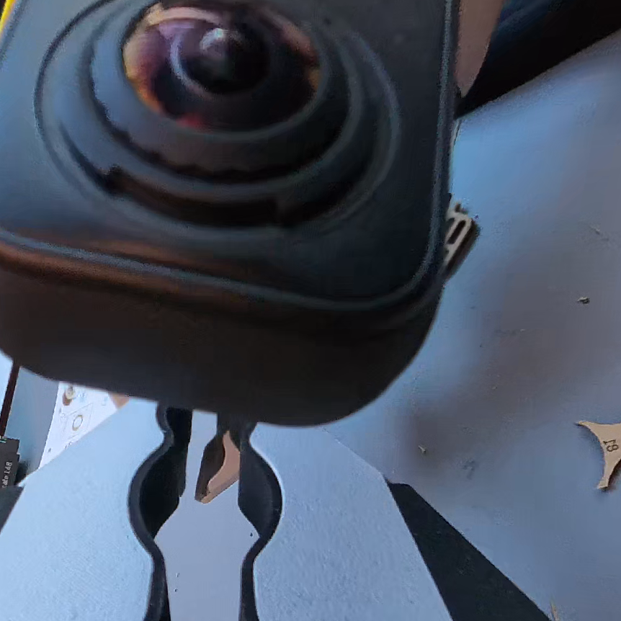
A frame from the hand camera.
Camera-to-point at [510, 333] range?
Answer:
Roughly 20cm.
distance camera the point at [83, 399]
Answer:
Roughly 39cm.
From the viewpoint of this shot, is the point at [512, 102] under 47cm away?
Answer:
Yes.
